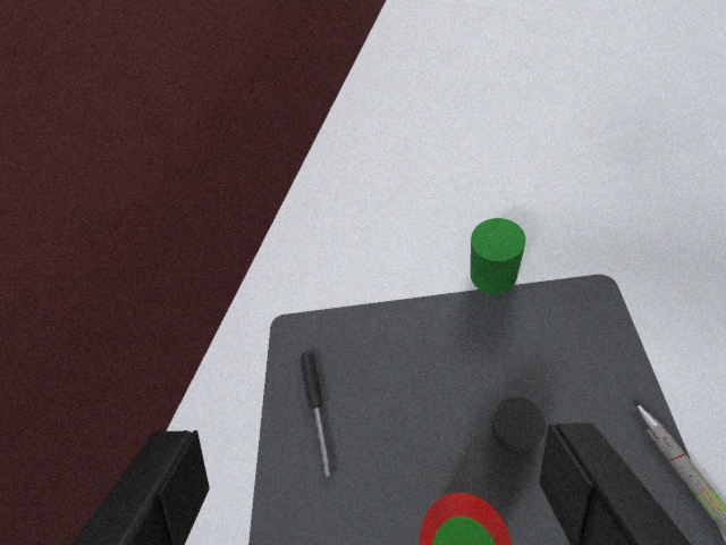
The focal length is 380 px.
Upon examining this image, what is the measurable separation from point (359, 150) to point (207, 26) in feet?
1.075

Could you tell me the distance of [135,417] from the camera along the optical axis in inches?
24.00

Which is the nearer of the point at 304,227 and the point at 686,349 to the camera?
the point at 686,349

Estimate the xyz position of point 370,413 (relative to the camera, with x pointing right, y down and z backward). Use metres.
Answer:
(0.007, 0.136, -0.369)

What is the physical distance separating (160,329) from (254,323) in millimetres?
271

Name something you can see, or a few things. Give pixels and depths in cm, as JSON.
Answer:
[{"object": "bottle", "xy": [463, 526], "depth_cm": 18.2}, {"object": "marker", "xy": [685, 468], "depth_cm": 28.6}, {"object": "cylinder", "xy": [517, 425], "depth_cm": 30.3}, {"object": "screwdriver", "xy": [315, 404], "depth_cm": 37.1}]

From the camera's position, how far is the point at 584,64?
53.6 cm

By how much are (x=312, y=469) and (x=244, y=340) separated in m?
0.163

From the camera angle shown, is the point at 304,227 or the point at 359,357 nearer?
the point at 359,357

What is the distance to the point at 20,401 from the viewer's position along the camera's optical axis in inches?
17.89

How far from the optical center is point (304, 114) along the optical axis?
908 mm

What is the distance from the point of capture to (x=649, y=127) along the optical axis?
45.9cm

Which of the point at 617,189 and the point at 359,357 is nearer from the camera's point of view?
the point at 359,357

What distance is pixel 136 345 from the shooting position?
58.9 cm

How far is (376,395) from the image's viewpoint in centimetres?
37.6

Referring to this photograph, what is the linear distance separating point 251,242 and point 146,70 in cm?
35.6

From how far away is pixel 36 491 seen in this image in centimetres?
48.9

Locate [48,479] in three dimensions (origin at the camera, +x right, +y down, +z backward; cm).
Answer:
(-41.1, 27.0, -49.9)
